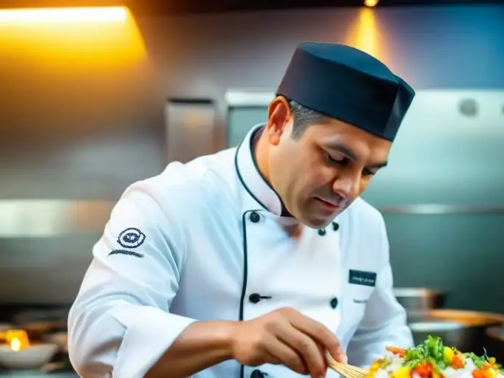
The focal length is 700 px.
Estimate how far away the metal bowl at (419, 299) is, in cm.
368.6
